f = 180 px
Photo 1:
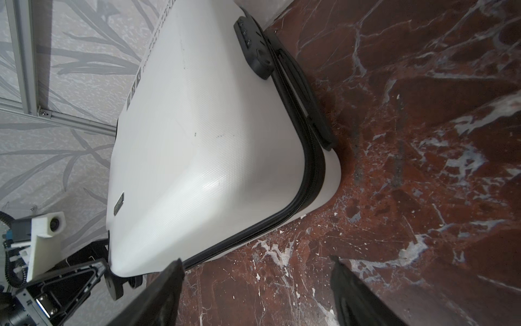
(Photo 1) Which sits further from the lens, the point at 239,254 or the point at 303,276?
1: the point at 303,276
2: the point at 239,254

2

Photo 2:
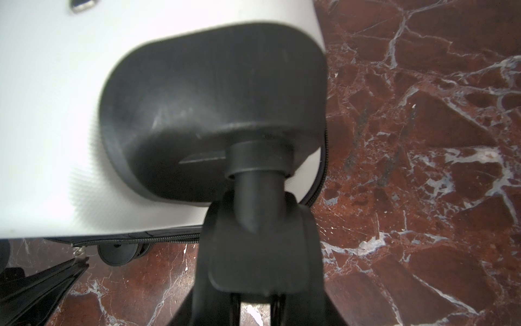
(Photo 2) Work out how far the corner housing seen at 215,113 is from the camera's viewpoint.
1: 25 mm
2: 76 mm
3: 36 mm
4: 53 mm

4

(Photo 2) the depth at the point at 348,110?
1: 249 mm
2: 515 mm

1

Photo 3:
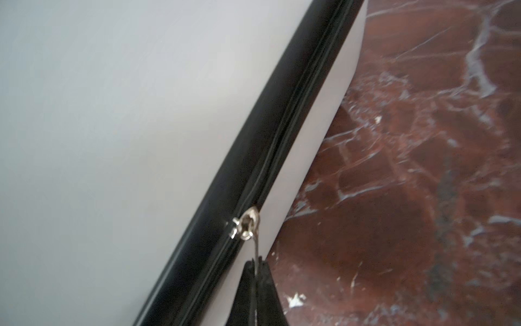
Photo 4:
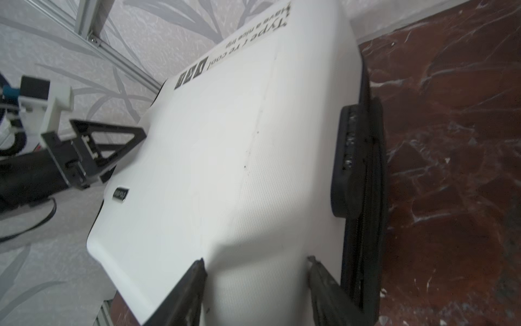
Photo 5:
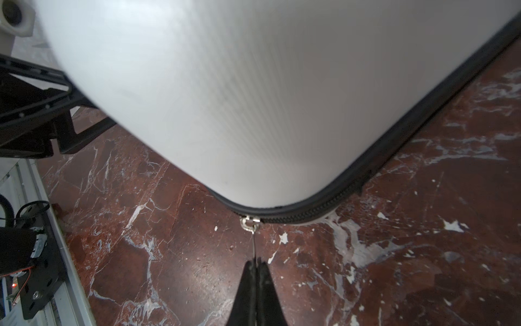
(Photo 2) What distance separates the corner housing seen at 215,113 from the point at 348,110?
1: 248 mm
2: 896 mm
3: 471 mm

1

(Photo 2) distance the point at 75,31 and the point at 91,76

24 mm

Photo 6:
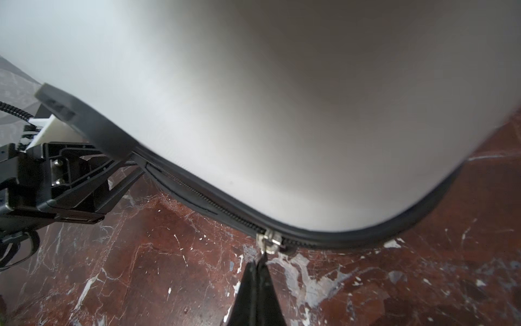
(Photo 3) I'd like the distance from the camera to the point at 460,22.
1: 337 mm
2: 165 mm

2

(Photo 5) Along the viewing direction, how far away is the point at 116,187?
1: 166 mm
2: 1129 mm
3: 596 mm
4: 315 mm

4

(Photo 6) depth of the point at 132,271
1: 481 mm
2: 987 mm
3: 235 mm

3

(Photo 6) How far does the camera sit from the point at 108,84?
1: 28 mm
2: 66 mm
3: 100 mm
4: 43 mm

2

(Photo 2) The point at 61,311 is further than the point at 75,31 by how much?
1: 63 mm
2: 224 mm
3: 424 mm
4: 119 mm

2

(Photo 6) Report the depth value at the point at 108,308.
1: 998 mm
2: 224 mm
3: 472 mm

2

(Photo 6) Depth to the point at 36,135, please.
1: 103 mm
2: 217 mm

2

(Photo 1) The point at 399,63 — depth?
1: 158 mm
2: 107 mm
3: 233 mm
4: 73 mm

3

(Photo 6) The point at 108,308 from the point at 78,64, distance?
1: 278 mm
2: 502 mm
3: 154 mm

1

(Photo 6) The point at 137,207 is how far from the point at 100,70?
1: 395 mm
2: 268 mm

2

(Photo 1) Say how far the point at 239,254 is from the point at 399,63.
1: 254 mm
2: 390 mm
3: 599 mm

2

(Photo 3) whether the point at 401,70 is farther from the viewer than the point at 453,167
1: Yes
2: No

1

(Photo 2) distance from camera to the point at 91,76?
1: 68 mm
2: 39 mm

1

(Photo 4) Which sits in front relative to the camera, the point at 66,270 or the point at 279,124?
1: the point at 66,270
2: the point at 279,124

2

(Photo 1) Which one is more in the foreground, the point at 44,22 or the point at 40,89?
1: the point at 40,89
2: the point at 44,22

2

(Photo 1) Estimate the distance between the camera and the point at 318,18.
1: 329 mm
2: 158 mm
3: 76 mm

1

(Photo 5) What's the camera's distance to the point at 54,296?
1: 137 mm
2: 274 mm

2

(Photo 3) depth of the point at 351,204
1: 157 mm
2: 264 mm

1

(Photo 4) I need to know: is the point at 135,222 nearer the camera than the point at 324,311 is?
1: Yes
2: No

2

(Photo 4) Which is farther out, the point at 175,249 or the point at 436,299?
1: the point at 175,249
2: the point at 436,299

2

